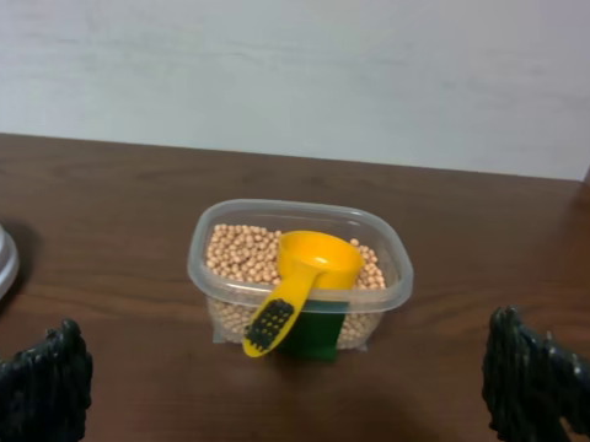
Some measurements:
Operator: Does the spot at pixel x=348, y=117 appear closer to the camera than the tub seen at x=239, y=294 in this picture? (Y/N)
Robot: N
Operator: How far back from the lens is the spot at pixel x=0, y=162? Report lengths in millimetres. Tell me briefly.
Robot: In camera coordinates, the spot at pixel x=0, y=162 has a depth of 501 millimetres.
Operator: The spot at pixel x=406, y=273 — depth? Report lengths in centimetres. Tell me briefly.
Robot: The camera sees the spot at pixel x=406, y=273 at a depth of 28 centimetres.
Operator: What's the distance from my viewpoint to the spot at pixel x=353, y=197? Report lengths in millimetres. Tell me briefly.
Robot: Measured from the camera, the spot at pixel x=353, y=197 is 528 millimetres away.
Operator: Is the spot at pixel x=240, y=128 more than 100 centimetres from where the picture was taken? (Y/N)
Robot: N
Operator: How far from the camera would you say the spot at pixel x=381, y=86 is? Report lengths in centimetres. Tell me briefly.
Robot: The range from the camera to the spot at pixel x=381, y=86 is 57 centimetres.
